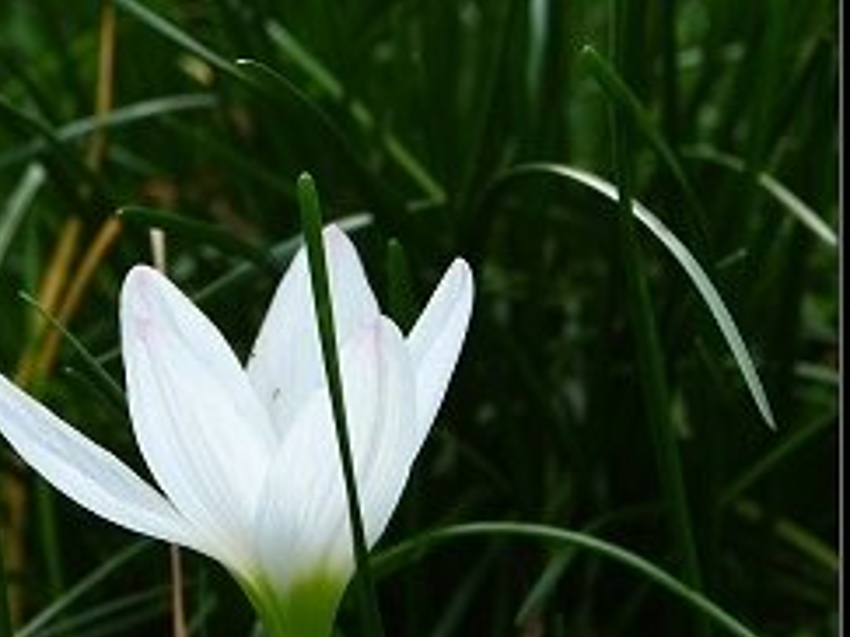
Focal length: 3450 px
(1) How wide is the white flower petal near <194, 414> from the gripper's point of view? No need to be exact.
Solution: Around 15 mm.
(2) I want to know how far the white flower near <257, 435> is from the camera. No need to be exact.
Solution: Around 425 mm.
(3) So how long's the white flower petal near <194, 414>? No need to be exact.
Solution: Around 39 mm.
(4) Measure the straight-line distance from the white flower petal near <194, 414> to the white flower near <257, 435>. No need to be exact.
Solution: Around 9 mm.
